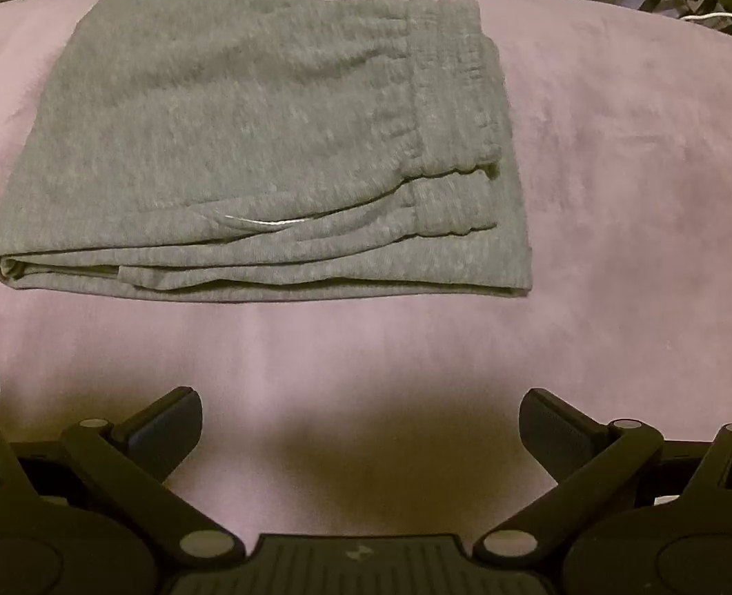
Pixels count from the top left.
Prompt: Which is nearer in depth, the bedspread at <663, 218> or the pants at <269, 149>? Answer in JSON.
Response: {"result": "pants"}

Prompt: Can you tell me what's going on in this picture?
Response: An open black gripper faces a folded pair of grey sweatpants with an elastic band, lying on a soft pink surface.

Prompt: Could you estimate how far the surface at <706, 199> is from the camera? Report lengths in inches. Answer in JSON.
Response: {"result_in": 14.1}

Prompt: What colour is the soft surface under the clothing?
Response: It is a dusty pink.

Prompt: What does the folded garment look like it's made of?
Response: Soft knit fabric, like sweatshirt jersey

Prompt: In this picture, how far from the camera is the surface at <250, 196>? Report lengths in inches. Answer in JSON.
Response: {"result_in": 11.1}

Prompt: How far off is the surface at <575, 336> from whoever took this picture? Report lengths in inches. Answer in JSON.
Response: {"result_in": 12.0}

